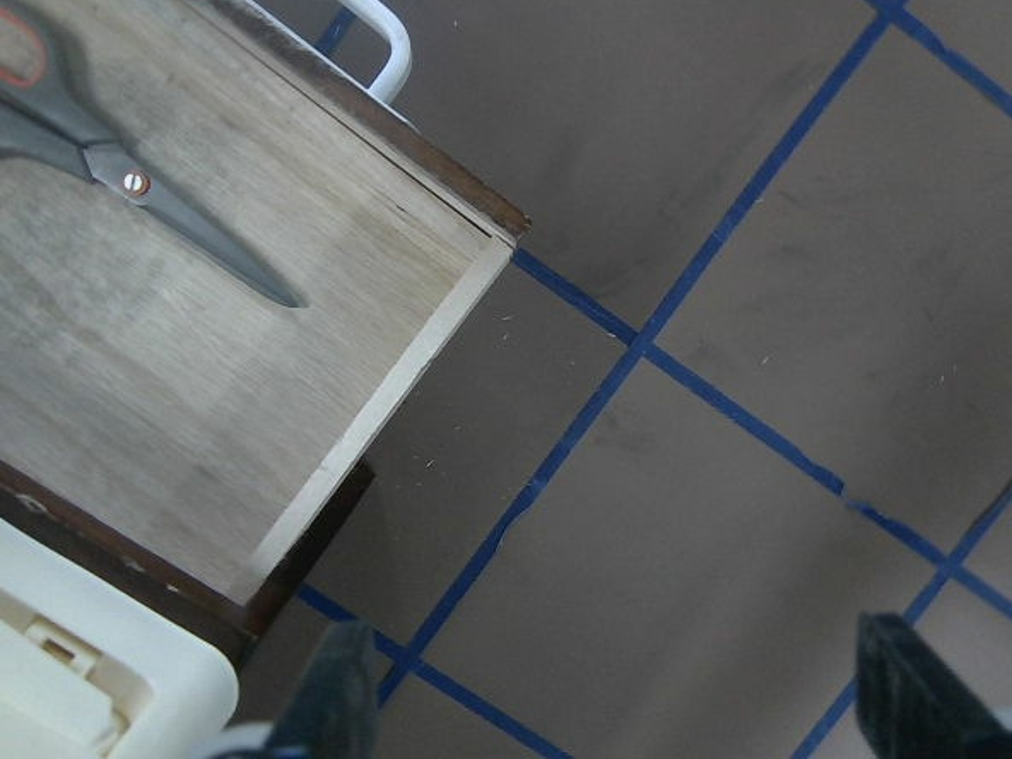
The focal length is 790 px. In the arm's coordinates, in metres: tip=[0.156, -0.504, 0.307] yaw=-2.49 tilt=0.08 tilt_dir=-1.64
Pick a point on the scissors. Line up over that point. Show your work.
Scissors: pixel (47, 127)
Where the gripper would land: (549, 425)
Offset right in the picture ≈ -0.210 m
Offset up in the picture ≈ 0.147 m
Picture right, in the arm's axes = (cos(yaw), sin(yaw)) = (cos(-2.49), sin(-2.49)) = (-0.795, -0.606)
Picture up, in the arm's axes = (-sin(yaw), cos(yaw)) = (0.606, -0.795)
Move = offset right * picture right + offset up * picture up = -0.210 * (-0.795, -0.606) + 0.147 * (0.606, -0.795) = (0.256, 0.010) m
Goal = tip + move = (0.156, -0.504) + (0.256, 0.010) = (0.412, -0.494) m
Distance to move = sqrt(0.256^2 + 0.010^2) = 0.256 m
Lined up before moving (within 0.02 m)? 0.256 >= 0.02, so no
